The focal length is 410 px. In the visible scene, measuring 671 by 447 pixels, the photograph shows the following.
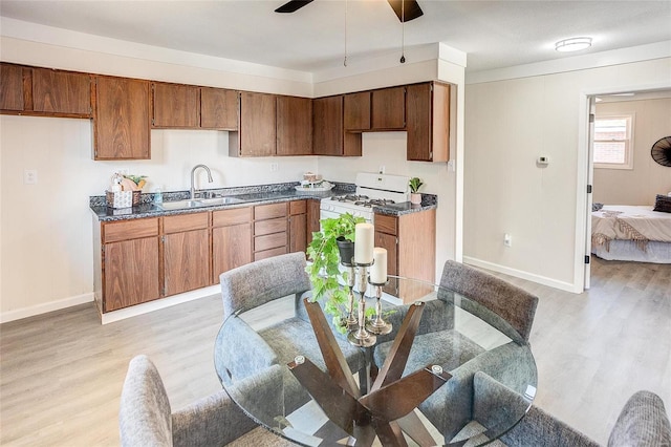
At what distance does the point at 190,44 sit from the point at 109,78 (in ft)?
2.61

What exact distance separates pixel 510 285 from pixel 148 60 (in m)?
3.79

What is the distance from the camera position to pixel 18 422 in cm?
227

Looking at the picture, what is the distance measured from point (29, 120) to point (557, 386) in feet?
14.9

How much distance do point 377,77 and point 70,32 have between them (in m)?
2.87

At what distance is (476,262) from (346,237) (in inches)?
162

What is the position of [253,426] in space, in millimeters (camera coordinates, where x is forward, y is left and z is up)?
(1499, 301, -741)

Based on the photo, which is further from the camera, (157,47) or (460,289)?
(157,47)

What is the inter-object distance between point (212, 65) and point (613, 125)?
23.2 feet

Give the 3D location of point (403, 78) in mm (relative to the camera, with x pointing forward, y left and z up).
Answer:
(4148, -684, 1468)

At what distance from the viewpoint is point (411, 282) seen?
2748mm

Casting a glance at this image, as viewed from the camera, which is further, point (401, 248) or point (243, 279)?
point (401, 248)

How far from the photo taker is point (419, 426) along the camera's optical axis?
4.65 ft

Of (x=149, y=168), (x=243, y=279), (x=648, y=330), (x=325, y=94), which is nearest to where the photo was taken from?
(x=243, y=279)

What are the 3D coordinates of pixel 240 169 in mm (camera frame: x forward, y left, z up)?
(4910, 1135, 646)

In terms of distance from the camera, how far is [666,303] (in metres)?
4.02

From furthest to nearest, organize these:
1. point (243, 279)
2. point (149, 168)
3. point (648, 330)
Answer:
point (149, 168)
point (648, 330)
point (243, 279)

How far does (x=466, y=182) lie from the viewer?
539 centimetres

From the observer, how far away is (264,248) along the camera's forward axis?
14.9ft

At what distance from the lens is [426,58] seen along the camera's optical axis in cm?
390

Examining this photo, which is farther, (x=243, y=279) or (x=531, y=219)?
(x=531, y=219)

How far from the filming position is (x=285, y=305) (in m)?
2.36

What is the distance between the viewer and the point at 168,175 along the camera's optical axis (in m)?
4.32
